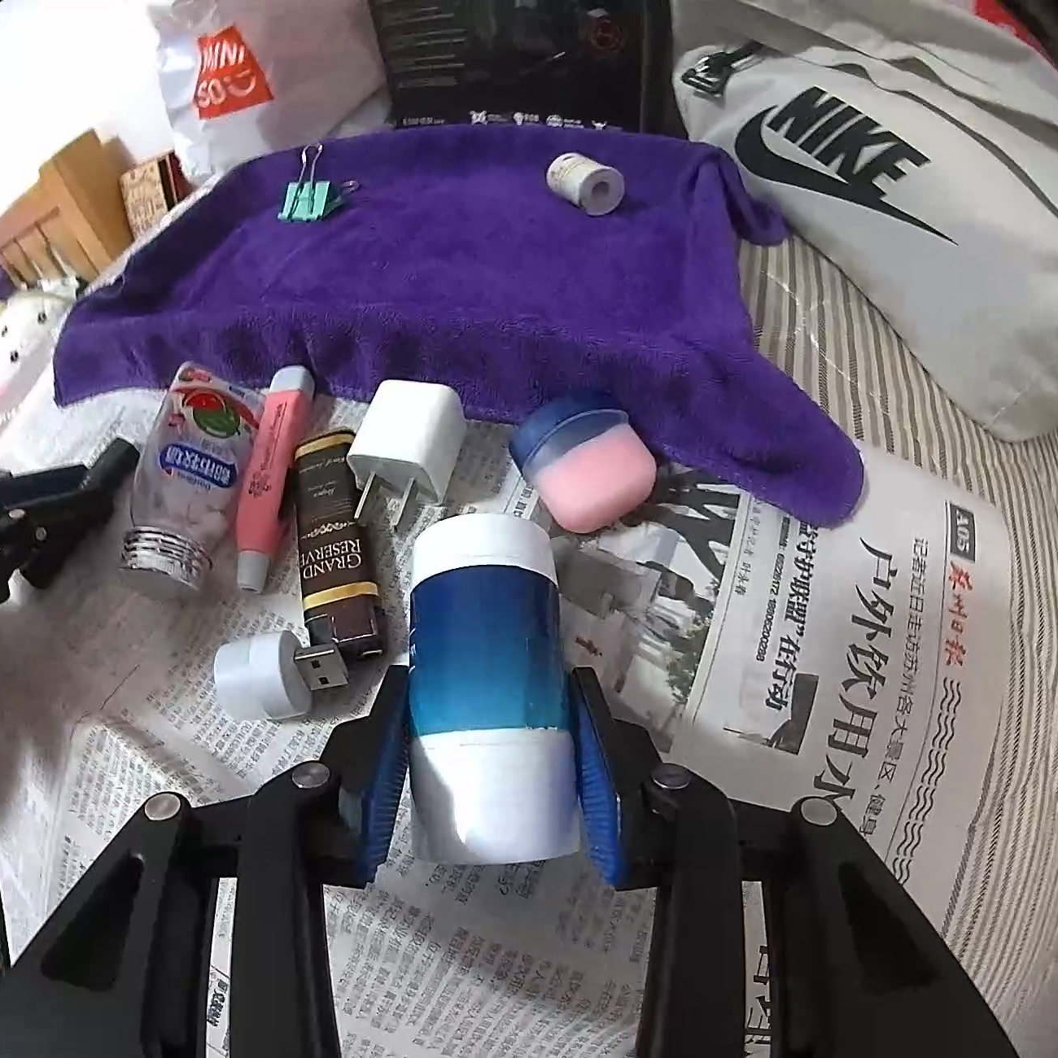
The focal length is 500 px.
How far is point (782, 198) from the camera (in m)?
0.19
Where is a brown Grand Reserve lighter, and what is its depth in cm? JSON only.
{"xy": [338, 578], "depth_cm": 13.6}
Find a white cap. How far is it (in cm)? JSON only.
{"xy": [491, 795], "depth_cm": 8.5}
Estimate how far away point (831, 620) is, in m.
0.12
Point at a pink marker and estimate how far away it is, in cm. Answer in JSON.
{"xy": [283, 420], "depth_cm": 16.2}
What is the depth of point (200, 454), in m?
0.14
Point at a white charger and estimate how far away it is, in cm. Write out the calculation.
Pixel: (405, 446)
Edge pixels: (355, 438), (453, 468)
Span in the image = sqrt((453 - 355)**2 + (468 - 438)**2) = 102 px
Actual span ~ 3.0 cm
Depth = focal length * actual span / span in the image = 500 * 3.0 / 102 = 14.7 cm
